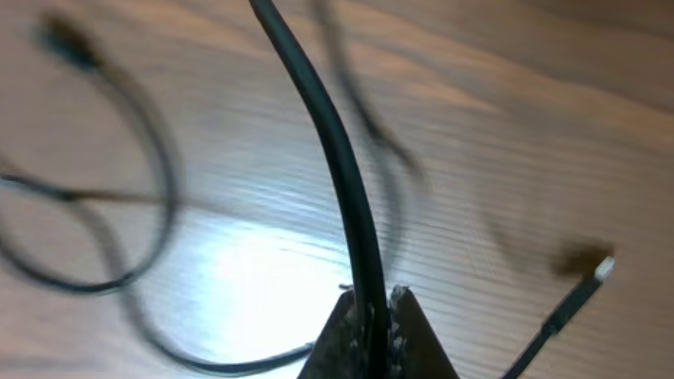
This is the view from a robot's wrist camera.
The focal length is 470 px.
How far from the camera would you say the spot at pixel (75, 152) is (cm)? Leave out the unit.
24.5
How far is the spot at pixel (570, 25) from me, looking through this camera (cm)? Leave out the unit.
19.2
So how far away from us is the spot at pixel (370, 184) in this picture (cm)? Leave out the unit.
22.2
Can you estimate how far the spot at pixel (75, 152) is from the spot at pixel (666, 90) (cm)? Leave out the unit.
28.0
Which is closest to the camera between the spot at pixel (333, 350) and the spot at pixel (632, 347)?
spot at pixel (333, 350)
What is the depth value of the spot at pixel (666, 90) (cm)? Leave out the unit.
19.0
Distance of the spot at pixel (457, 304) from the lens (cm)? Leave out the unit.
22.6
